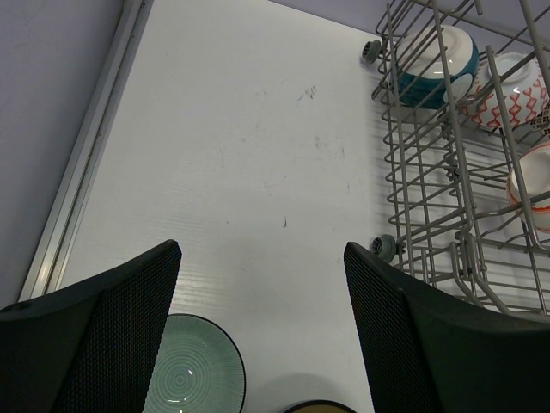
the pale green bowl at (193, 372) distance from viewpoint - 0.294 m
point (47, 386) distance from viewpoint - 0.067 m
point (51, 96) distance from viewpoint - 0.335 m
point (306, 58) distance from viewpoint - 0.525 m
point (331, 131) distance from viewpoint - 0.484 m
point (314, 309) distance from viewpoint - 0.379 m
